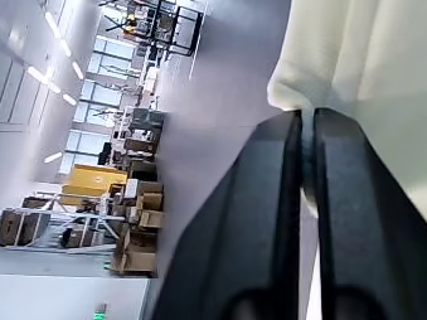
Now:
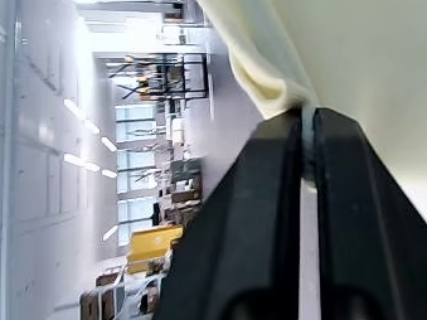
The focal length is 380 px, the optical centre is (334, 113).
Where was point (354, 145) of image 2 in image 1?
on the gripper
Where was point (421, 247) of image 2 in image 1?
on the gripper
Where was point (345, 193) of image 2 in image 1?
on the gripper
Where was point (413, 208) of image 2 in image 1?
on the gripper
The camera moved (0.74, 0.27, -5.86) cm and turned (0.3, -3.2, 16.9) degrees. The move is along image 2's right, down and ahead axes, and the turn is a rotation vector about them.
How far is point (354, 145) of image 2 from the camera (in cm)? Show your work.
Match in image 1: it moves with the camera, so can't triangulate
Depth by eye ≈ 7.3 cm
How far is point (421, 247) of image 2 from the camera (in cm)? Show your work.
Match in image 1: it moves with the camera, so can't triangulate
Depth by eye ≈ 6.0 cm
